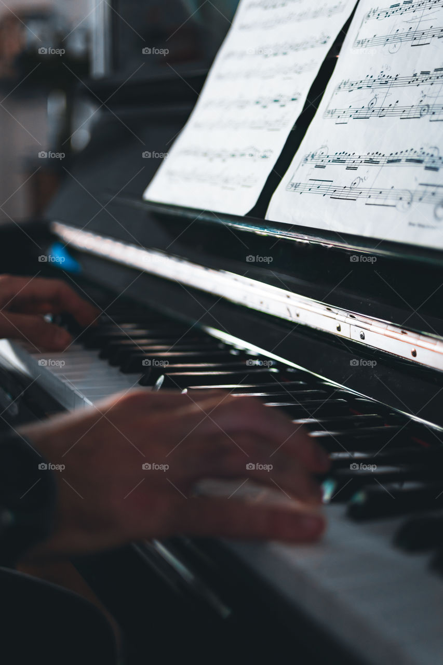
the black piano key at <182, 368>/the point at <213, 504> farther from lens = the black piano key at <182, 368>
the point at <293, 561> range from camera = 46.9 cm
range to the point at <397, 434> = 58.0 cm
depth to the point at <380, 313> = 63.4 cm
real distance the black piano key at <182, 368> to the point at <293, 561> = 25.8 cm
